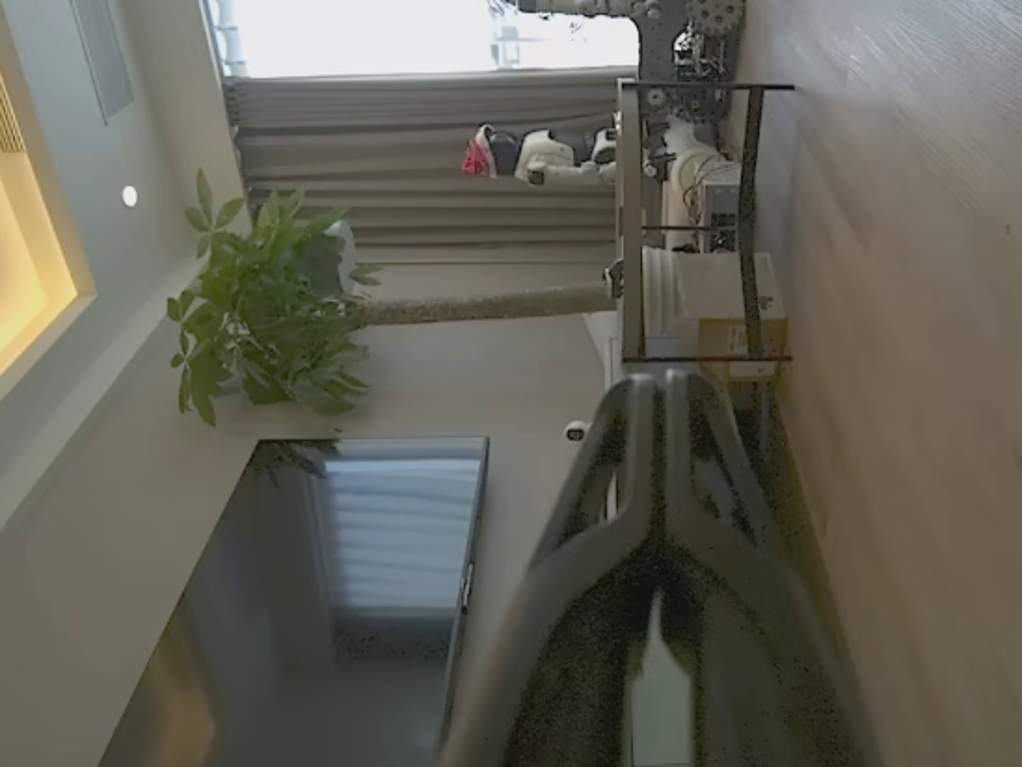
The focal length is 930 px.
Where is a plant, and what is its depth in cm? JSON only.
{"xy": [265, 311], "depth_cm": 385.6}
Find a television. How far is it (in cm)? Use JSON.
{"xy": [321, 628], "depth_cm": 262.7}
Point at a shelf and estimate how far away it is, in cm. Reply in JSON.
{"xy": [702, 220], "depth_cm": 316.3}
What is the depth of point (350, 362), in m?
3.803
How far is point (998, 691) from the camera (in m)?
1.260
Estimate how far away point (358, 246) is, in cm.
448.9
